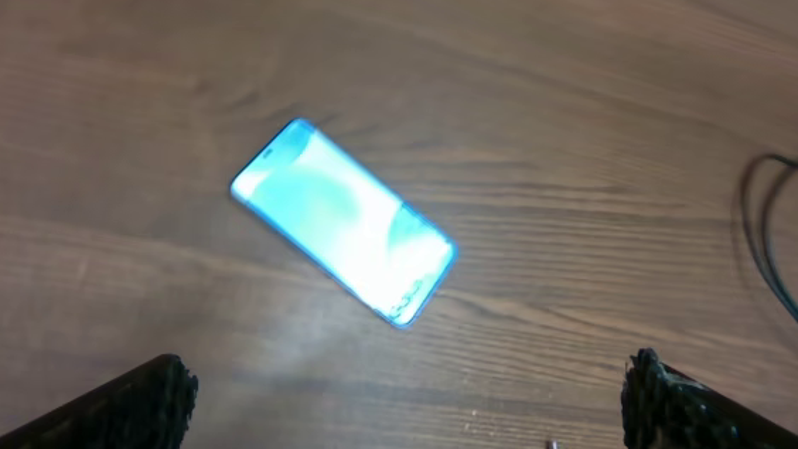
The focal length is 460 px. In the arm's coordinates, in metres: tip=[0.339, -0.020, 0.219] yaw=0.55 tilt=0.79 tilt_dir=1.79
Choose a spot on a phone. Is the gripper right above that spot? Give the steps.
Phone: pixel (304, 186)
Where the gripper would land: (304, 357)
Offset right in the image ~ -0.009 m
Offset up in the image ~ 0.115 m
Image right, in the arm's axes = (cos(yaw), sin(yaw)) = (cos(0.55), sin(0.55)) = (0.853, 0.523)
Image up, in the arm's axes = (-sin(yaw), cos(yaw)) = (-0.523, 0.853)
Move = offset right * image right + offset up * image up = -0.009 * (0.853, 0.523) + 0.115 * (-0.523, 0.853) = (-0.068, 0.093) m
New position = tip + move = (0.339, -0.020) + (-0.068, 0.093) = (0.271, 0.073) m
Distance to move = sqrt((-0.068)**2 + 0.093**2) = 0.115 m
Lined up (within 0.02 m)? 0.115 >= 0.02, so no
